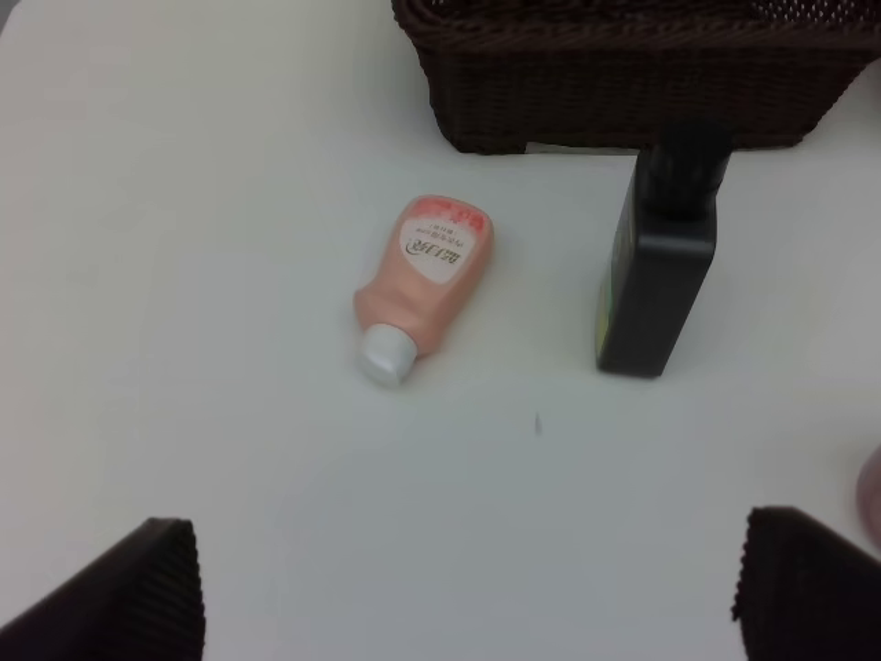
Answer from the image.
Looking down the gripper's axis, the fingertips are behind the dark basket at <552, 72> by 0.385 m.
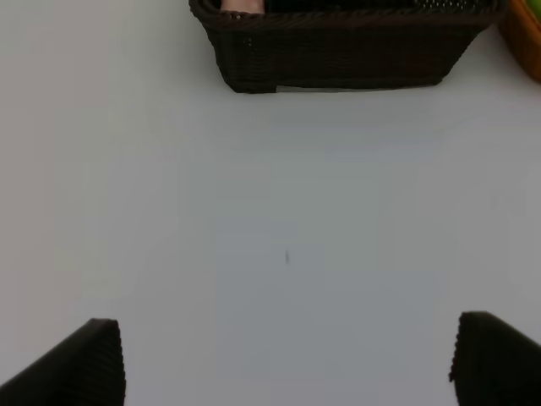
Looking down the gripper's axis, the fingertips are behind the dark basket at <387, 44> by 0.402 m.
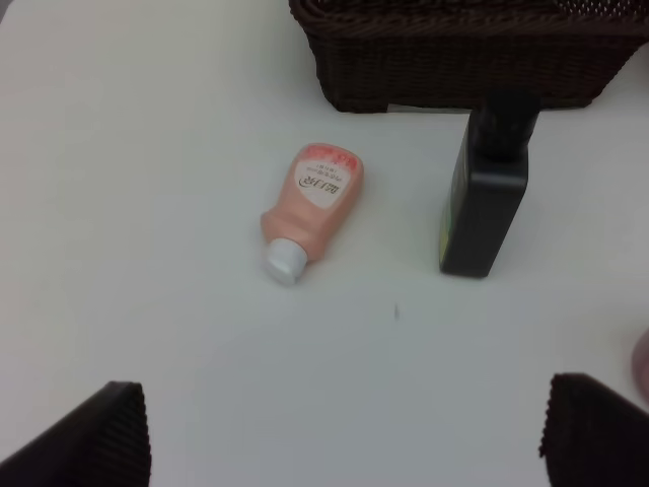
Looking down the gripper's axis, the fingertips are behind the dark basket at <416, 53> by 0.386 m.
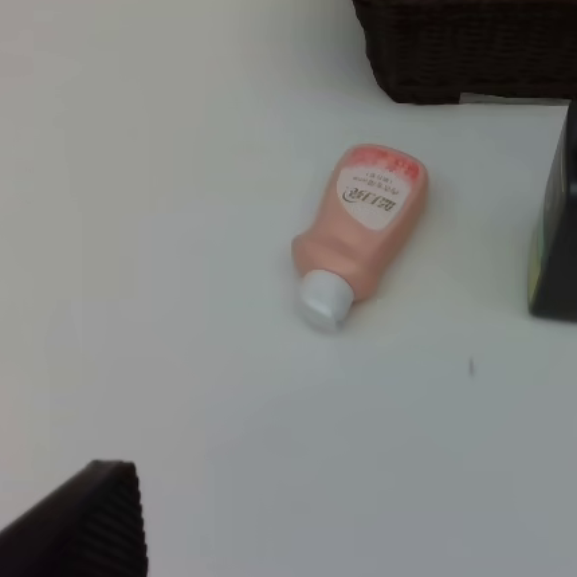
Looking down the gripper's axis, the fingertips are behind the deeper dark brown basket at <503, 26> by 0.387 m.
